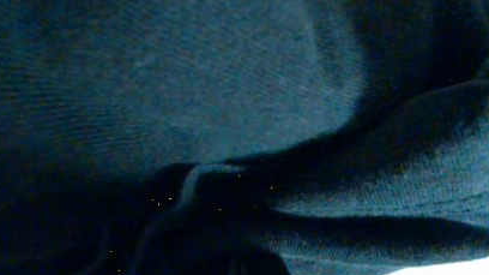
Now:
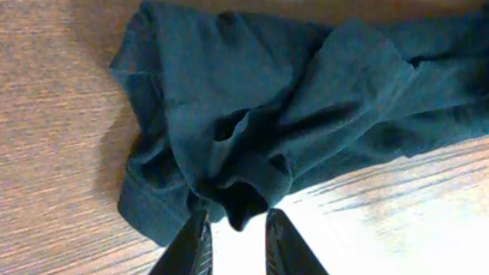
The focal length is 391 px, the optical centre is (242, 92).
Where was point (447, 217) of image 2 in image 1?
out of view
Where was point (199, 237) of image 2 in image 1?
on the gripper
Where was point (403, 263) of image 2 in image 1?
out of view
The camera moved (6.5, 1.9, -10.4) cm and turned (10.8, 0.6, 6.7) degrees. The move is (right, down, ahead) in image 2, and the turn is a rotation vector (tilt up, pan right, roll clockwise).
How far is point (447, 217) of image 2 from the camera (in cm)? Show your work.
Same point in image 1: out of view, so can't triangulate
Depth ~ 34.4 cm
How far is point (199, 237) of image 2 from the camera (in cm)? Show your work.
Same point in image 1: it moves with the camera, so can't triangulate
Depth ~ 7.7 cm
